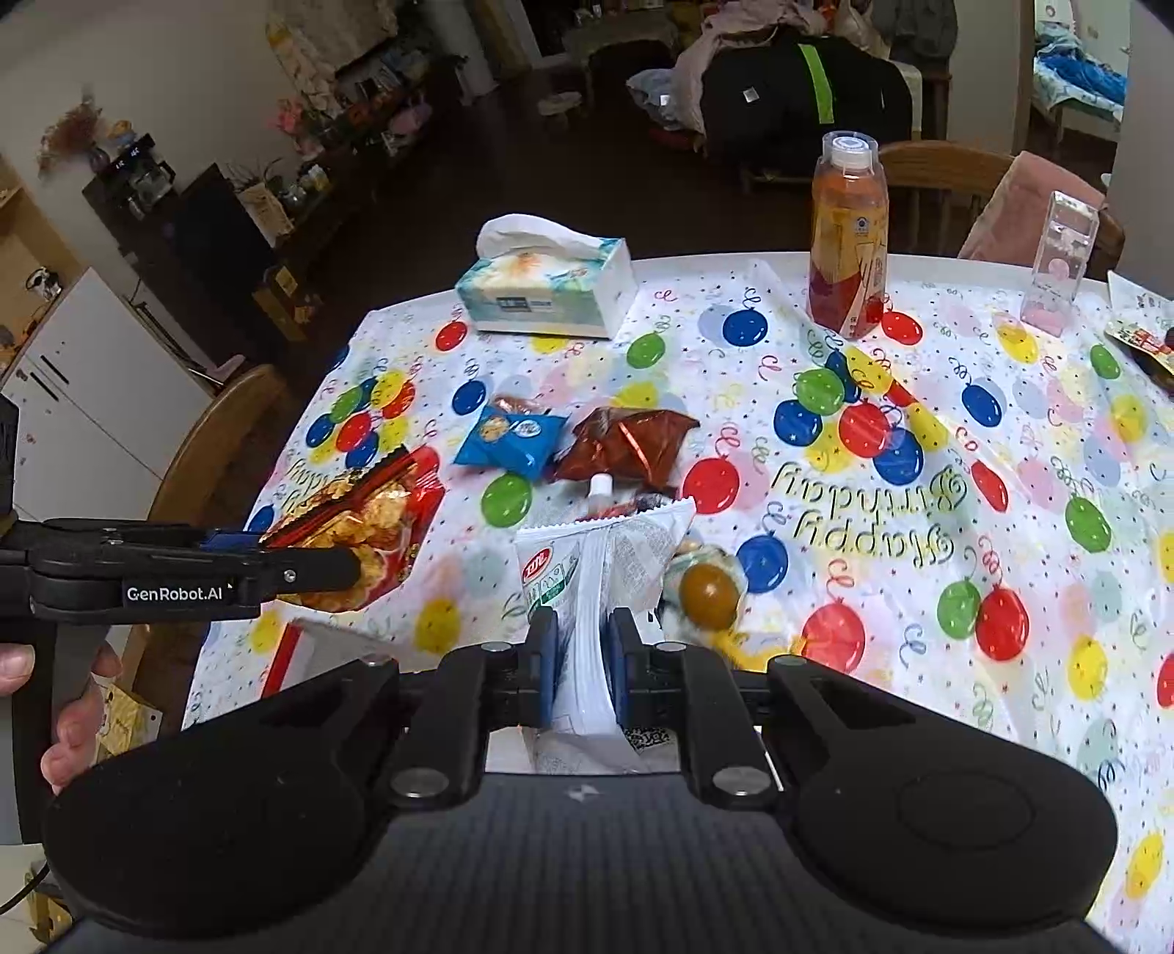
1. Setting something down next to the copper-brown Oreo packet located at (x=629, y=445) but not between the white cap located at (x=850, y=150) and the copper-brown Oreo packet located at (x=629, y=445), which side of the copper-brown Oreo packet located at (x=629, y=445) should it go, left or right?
left
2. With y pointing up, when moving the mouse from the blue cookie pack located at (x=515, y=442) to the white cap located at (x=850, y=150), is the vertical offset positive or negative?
positive
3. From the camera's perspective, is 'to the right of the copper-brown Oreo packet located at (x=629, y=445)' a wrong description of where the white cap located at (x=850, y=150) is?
no
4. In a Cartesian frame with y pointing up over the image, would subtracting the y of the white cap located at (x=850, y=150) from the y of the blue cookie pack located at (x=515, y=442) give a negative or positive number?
negative
